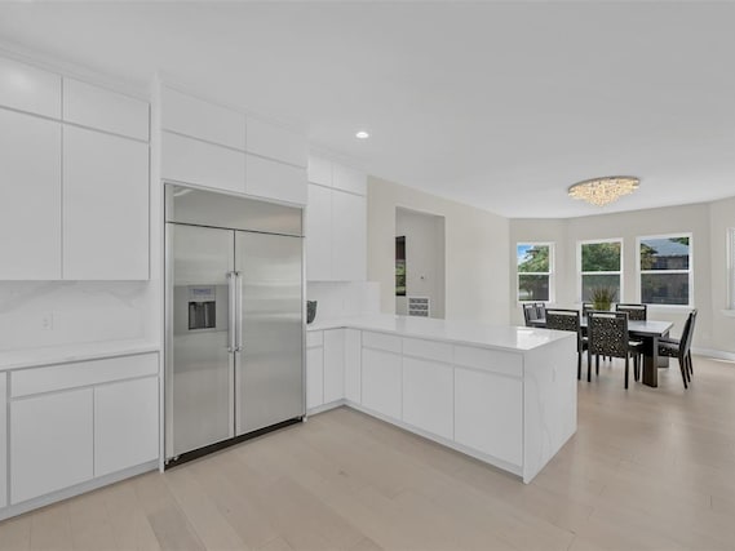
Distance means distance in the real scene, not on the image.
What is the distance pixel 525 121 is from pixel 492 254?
4.40 meters

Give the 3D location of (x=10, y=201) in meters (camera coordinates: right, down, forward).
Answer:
(-2.15, -0.45, 2.23)

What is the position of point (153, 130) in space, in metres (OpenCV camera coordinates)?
(-1.58, -1.07, 2.71)

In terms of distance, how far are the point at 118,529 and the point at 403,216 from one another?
554 cm

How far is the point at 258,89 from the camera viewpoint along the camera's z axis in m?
2.68

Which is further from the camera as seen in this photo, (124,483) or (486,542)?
(124,483)

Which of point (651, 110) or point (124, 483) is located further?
point (651, 110)

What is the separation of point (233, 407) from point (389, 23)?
2.81m

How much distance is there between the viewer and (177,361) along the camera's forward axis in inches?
102

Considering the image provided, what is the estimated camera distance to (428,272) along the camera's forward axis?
6264 millimetres

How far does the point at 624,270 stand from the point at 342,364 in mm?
6294

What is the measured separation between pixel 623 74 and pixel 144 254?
140 inches

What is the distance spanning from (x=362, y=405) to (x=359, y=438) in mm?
510

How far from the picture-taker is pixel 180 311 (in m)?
2.63

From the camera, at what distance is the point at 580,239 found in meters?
7.60

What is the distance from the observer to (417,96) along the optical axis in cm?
273

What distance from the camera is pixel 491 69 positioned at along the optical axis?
2359 mm

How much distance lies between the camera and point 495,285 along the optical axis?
7358 mm

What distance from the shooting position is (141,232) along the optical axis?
8.91ft

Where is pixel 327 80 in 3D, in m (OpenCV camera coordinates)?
(-0.28, -1.36, 2.54)

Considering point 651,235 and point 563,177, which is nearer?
point 563,177

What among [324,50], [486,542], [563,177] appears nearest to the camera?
[486,542]

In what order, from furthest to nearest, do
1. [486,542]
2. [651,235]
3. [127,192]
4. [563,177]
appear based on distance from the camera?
[651,235] > [563,177] > [127,192] > [486,542]
